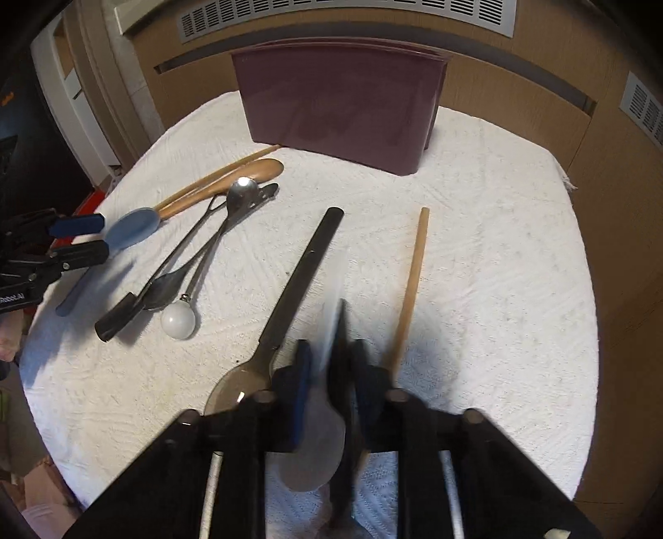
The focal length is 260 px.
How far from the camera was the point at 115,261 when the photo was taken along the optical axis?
171mm

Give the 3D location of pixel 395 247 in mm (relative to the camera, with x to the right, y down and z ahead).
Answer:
(42, -22, 158)

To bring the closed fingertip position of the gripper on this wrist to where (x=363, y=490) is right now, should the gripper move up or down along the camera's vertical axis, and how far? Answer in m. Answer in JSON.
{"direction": "down", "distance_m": 0.062}

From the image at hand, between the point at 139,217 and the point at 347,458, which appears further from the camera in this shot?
the point at 139,217

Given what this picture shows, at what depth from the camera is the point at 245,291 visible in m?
0.149

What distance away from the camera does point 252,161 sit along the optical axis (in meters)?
0.217

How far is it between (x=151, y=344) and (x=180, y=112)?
63.8 centimetres

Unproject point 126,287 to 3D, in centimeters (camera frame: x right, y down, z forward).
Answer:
(-16.2, 0.4, 15.6)

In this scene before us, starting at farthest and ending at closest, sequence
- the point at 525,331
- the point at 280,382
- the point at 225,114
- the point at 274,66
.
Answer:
1. the point at 225,114
2. the point at 274,66
3. the point at 525,331
4. the point at 280,382

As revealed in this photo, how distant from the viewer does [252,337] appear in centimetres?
13.4

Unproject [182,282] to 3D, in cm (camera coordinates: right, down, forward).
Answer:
(-10.1, 0.1, 15.4)

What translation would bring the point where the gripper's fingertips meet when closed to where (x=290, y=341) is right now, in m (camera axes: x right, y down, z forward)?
(-0.022, -0.005, 0.002)

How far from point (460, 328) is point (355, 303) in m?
0.061

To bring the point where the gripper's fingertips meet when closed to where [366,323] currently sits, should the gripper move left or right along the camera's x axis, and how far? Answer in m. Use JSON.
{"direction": "right", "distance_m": 0.019}

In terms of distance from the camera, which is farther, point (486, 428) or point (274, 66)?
point (274, 66)

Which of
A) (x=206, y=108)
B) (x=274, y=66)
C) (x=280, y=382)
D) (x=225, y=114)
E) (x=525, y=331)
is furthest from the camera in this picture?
(x=206, y=108)

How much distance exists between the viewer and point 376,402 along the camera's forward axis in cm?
7.8

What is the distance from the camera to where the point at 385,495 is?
8.8cm

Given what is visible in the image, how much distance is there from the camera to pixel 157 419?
0.357 ft

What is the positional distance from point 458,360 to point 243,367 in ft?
0.372

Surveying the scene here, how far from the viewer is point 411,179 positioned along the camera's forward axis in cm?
19.1

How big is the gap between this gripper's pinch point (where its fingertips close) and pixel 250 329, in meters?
0.047

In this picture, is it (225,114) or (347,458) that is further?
(225,114)

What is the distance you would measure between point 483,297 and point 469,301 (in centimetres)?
1.1

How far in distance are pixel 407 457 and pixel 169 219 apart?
0.234m

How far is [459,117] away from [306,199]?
264 mm

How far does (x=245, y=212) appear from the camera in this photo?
17.9 cm
